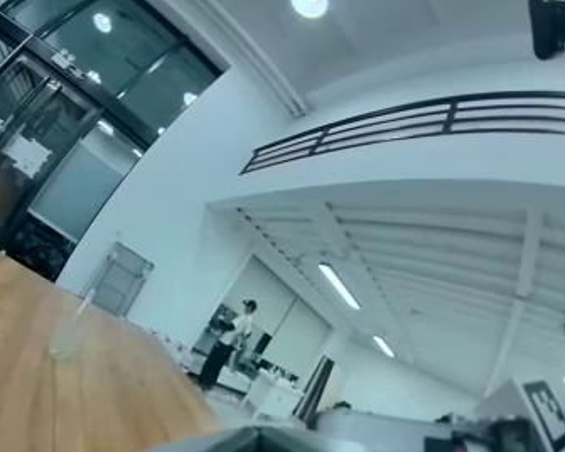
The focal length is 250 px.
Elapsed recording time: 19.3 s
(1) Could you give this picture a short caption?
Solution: A tilted view of a bright, white-walled workspace with someone standing in the background.
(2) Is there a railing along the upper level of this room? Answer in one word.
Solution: Yes
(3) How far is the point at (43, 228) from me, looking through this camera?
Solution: In camera coordinates, the point at (43, 228) has a depth of 2.46 m.
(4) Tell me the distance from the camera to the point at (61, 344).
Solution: The estimated depth of the point at (61, 344) from the camera is 0.37 m.
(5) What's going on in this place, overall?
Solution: This is a tilted, wide-angle view of an indoor space with white walls, ceiling lights and dark-framed glass at the upper left. A wooden surface fills the lower left, and a person in a light top and dark trousers stands farther back near some cluttered furniture. Part of some dark equipment shows at the bottom edge.
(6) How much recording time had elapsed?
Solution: The elapsed recording time was 19.3 seconds.
